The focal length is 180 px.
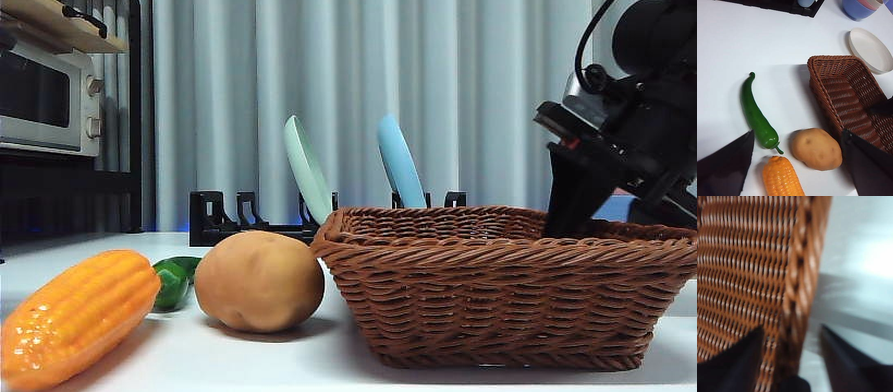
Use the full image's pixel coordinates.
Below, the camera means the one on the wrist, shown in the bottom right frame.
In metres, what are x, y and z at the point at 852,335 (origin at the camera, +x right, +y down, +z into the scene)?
(0.046, 0.034, 0.152)

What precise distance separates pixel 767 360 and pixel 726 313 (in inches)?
2.73

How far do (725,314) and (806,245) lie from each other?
141 mm

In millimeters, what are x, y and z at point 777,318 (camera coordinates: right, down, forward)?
(-17, 23, 177)

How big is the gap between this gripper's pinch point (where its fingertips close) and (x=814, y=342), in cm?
4.8

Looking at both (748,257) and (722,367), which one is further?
(748,257)

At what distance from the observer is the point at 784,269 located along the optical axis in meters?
0.174

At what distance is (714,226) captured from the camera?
0.680 feet

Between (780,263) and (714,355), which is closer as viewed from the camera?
(780,263)

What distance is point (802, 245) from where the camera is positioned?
101 millimetres

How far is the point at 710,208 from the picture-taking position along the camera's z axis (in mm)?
207

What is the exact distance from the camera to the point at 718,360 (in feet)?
0.266

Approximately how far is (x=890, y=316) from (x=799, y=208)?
0.332 ft

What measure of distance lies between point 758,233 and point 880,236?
110 mm

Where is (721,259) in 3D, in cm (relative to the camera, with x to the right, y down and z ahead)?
(-8.2, -3.8, 20.4)

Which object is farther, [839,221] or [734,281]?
[734,281]

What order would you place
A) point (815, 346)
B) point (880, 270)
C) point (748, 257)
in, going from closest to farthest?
1. point (880, 270)
2. point (815, 346)
3. point (748, 257)

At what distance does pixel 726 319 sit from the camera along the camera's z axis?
0.667 feet

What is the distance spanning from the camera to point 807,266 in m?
0.101

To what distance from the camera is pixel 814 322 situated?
166 mm

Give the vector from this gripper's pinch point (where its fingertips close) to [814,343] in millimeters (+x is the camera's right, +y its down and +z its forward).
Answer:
(18, 16, 43)

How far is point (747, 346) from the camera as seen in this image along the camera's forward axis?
0.095m

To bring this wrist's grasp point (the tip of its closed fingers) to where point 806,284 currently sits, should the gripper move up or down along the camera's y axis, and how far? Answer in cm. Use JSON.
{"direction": "up", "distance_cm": 3.5}

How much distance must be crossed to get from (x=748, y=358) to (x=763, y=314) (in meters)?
0.091

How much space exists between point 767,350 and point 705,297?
99mm

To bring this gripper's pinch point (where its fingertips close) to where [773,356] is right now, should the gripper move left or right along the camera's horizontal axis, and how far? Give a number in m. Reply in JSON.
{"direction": "left", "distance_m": 0.020}

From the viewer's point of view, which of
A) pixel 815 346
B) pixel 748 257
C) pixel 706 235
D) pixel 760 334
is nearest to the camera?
pixel 760 334
